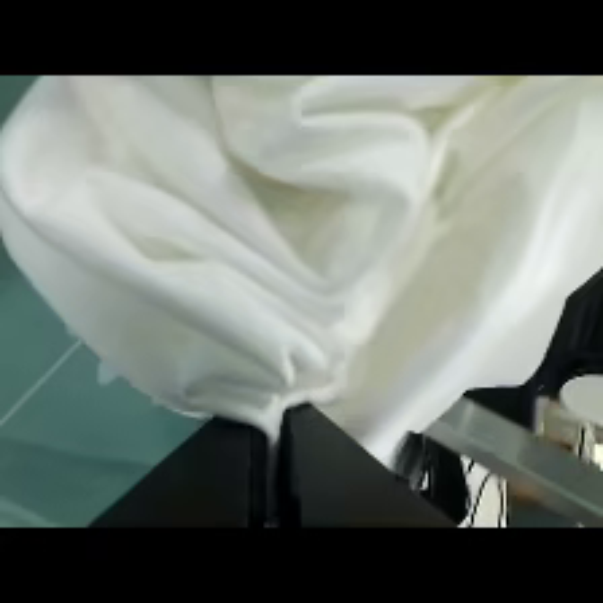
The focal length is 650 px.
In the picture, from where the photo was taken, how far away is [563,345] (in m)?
0.41

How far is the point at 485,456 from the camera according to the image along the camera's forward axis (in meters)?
0.37

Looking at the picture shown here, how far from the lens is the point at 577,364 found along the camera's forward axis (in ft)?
1.32

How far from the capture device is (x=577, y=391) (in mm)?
406

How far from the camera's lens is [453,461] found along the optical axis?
512 millimetres

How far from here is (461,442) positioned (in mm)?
380

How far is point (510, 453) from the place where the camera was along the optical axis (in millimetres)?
371

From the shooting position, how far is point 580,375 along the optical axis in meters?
0.40

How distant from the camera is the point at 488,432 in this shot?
38.5cm
